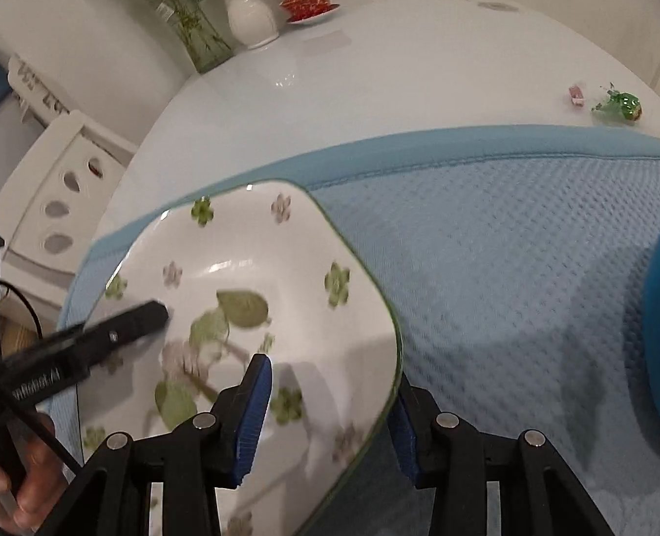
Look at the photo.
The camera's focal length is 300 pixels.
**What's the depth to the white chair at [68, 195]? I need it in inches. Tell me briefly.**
Depth: 13.3 inches.

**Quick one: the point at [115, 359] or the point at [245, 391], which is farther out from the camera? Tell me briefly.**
I think the point at [115, 359].

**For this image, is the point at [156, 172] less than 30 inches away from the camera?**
Yes.

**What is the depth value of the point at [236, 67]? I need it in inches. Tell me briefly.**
I'd say 16.5 inches.

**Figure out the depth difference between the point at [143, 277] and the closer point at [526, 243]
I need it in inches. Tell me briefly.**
The point at [143, 277] is 1.5 inches farther back.

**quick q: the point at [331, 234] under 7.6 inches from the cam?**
Yes.

